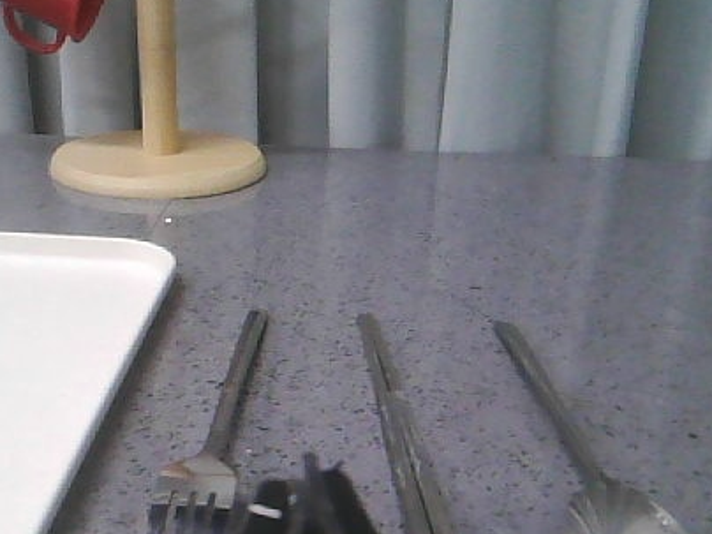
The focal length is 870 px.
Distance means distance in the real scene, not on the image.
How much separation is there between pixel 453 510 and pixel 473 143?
469 millimetres

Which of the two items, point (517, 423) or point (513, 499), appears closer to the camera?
point (513, 499)

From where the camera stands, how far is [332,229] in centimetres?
51.3

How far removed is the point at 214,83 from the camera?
26.80 inches

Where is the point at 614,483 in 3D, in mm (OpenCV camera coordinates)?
(83, 70, 286)

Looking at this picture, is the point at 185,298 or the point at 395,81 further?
the point at 395,81

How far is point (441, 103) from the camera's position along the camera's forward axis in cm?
69.4

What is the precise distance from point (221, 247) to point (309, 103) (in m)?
0.261

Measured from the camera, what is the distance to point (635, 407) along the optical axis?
13.18 inches

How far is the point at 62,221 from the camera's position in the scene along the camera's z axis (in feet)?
1.649

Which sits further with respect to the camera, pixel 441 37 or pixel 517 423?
pixel 441 37

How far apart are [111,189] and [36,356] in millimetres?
231

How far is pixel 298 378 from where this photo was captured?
0.340m

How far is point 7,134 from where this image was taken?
2.287ft

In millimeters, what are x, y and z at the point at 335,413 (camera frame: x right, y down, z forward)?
(-7, 54, 317)

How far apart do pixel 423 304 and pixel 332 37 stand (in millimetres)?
327

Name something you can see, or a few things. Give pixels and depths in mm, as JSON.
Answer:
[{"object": "spoon", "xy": [605, 494], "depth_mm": 279}, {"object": "fork", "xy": [210, 467], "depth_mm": 266}]

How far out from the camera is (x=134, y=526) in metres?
0.250
